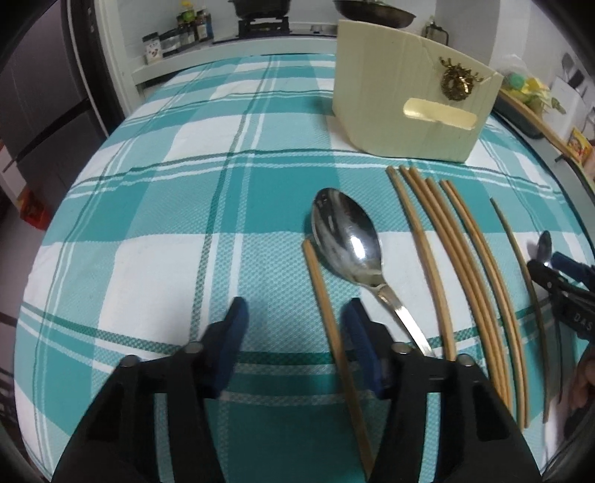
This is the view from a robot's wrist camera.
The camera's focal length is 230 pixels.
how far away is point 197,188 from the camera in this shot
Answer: Around 6.9 in
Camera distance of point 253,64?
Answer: Around 16.2 in
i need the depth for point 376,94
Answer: Around 5.9 in
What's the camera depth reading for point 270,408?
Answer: Around 3.7 in
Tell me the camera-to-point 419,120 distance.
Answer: Around 6.3 in
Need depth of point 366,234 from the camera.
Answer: Around 5.0 in
